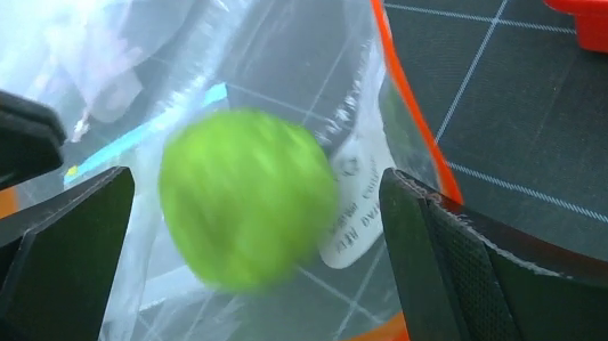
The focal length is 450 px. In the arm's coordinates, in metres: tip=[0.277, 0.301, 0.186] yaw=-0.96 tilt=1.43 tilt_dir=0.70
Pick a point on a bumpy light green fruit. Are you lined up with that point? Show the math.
Bumpy light green fruit: pixel (243, 188)
Where the gripper would land if lowered vertically: (314, 221)
Offset right in the image ≈ -0.022 m
Offset up in the image ≈ 0.012 m
Image right, in the arm's axes = (cos(yaw), sin(yaw)) = (cos(-0.96), sin(-0.96)) = (0.574, -0.819)
Image up, in the arm's axes = (-sin(yaw), cos(yaw)) = (0.819, 0.574)
Move = offset right × image right + offset up × image up = -0.022 × (0.574, -0.819) + 0.012 × (0.819, 0.574) = (-0.003, 0.025) m
Goal = tip + move = (0.277, 0.301) + (-0.003, 0.025) = (0.274, 0.326) m
Length of the move = √((-0.003)² + 0.025²) = 0.025 m
Lined up (within 0.02 m)? 0.025 ≥ 0.02, so no
